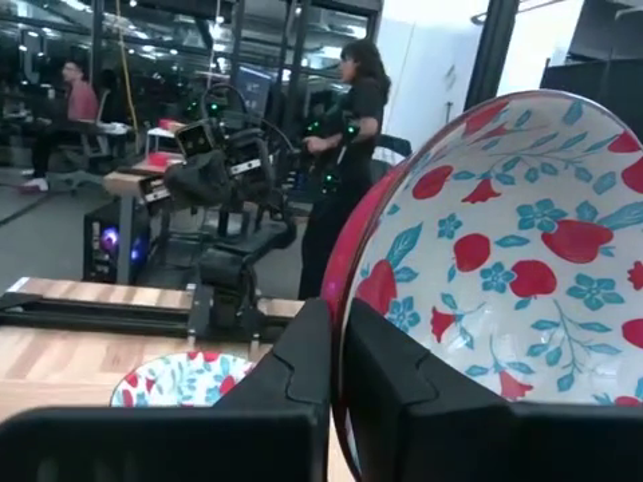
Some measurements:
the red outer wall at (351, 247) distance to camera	0.10 meters
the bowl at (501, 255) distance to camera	0.16 meters
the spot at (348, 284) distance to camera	0.09 meters
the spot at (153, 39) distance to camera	3.97 meters
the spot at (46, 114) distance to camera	3.66 meters
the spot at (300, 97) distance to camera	3.89 meters
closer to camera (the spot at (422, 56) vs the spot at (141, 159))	the spot at (141, 159)
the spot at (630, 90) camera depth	2.00 meters
